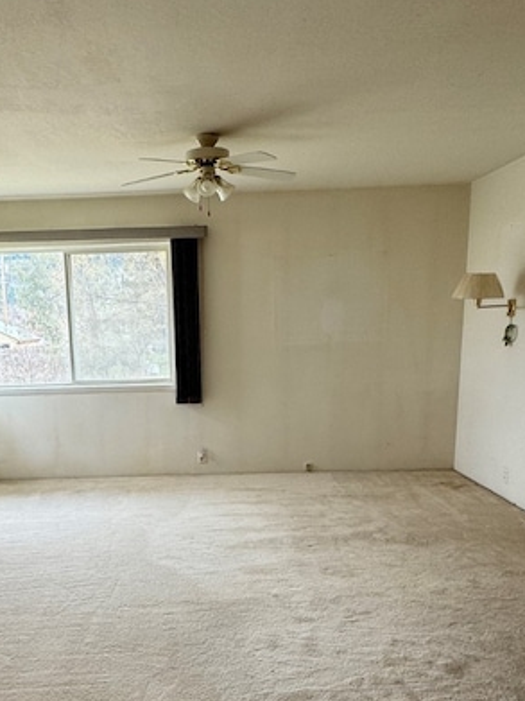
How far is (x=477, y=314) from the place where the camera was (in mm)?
5092

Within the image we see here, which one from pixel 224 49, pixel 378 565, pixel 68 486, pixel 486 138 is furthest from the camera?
pixel 68 486

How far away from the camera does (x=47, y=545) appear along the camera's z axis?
3422 millimetres

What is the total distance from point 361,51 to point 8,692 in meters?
2.80

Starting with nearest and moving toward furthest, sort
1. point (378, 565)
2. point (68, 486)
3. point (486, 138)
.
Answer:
1. point (378, 565)
2. point (486, 138)
3. point (68, 486)

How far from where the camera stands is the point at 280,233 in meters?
5.17

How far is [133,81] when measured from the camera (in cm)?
269

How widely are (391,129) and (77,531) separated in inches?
121

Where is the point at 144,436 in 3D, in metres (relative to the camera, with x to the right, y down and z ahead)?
(-1.08, 0.80, 5.13)

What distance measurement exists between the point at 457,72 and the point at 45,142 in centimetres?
212

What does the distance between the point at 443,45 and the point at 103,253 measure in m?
3.31

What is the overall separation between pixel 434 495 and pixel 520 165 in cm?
235

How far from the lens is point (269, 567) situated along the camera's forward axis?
3193 millimetres

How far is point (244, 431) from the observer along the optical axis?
5.21m

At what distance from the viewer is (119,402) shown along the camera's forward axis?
510cm

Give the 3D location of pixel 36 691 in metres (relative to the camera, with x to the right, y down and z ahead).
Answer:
(-0.85, 1.29, 1.96)

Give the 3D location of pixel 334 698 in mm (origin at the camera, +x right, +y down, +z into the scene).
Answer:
(257, 1275, 2031)

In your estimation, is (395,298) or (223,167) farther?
(395,298)

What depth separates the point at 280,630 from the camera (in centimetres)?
250

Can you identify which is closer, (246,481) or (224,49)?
(224,49)

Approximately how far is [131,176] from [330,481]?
9.39 feet

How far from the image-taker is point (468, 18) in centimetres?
236
